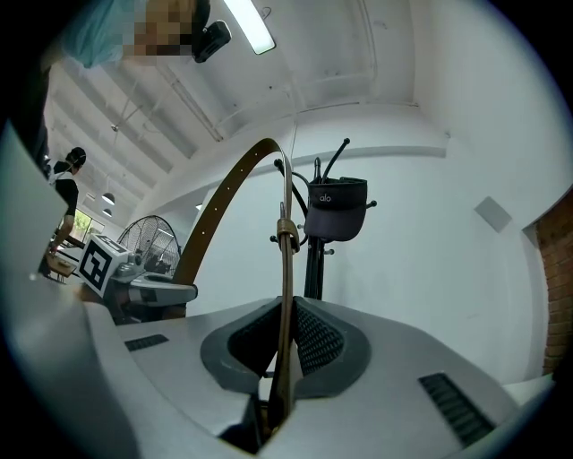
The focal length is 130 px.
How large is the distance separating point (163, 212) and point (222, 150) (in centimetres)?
175.3

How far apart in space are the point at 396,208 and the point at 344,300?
550mm

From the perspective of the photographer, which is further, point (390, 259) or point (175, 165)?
point (175, 165)

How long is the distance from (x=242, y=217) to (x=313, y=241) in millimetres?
739

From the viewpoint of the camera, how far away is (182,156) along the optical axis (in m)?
2.463

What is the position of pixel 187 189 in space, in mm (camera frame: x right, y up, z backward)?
(-1409, 560, -1603)

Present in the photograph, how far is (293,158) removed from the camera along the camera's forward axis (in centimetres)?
100.3

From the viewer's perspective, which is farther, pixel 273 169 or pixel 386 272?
pixel 273 169

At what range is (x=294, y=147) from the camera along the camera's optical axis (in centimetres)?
107.9

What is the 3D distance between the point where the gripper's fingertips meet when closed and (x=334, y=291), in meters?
0.553

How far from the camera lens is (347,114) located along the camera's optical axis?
108.0cm

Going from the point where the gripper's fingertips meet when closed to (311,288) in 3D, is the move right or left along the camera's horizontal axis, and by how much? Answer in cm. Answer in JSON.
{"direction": "right", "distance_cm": 6.8}

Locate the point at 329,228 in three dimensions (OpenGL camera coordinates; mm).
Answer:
(87, 3, -281)

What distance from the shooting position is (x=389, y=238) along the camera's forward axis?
56.8 cm

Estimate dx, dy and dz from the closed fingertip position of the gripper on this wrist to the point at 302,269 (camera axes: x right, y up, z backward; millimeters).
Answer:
(78, -147, -555)

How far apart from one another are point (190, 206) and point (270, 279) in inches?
72.70

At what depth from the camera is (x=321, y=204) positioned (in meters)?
0.297

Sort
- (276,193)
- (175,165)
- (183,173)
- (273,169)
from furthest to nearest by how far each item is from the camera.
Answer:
(175,165)
(183,173)
(273,169)
(276,193)

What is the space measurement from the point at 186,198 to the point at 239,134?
123.6cm

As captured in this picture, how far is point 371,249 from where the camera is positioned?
1.906ft

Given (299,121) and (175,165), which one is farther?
(175,165)

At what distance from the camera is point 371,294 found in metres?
0.499

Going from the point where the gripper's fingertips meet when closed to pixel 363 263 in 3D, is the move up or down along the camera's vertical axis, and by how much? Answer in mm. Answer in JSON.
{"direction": "down", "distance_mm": 102}

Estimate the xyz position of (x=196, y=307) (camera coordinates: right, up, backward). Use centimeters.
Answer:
(-65.3, -56.0, -77.8)

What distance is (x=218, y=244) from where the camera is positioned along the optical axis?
946 millimetres

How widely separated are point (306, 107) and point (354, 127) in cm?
83.4

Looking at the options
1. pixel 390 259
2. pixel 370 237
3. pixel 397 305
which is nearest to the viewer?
pixel 397 305
